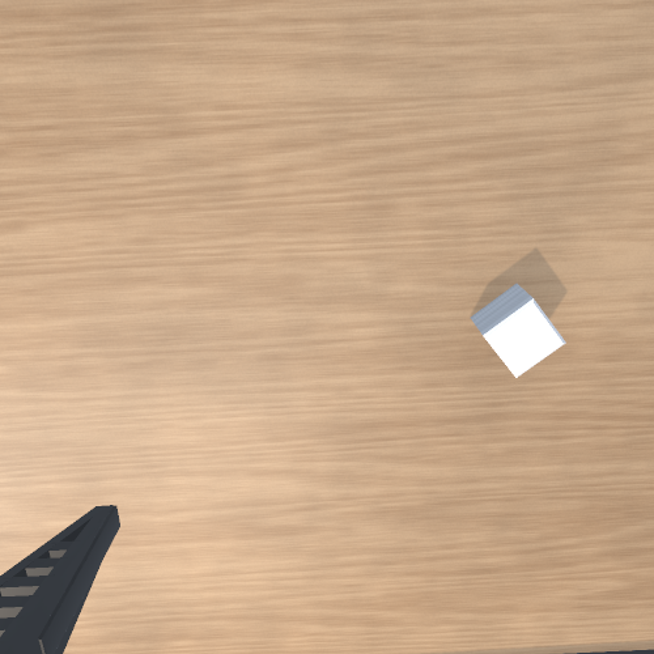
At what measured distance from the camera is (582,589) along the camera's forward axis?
12.36 inches

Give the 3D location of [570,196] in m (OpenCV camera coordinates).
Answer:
(0.097, -0.052, 0.248)

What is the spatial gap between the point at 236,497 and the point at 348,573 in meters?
0.069

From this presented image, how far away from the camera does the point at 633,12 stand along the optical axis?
0.226 meters

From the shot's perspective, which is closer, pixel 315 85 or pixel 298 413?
pixel 315 85

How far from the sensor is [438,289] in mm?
260

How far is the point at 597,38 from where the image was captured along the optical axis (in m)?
0.228

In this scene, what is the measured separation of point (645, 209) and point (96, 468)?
0.852 ft

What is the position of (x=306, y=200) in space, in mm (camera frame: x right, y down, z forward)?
(-8, -50, 247)

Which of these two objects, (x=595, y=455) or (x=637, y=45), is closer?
(x=637, y=45)

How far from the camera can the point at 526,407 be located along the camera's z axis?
27.9cm

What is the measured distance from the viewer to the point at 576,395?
0.910ft

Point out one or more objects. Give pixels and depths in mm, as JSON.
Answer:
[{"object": "block", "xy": [518, 330], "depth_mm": 241}]

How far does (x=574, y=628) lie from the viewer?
1.057ft

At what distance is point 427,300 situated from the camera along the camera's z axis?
0.262 meters

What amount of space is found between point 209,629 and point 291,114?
250 millimetres

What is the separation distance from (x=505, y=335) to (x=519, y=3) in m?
0.121

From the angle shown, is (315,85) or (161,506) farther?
(161,506)
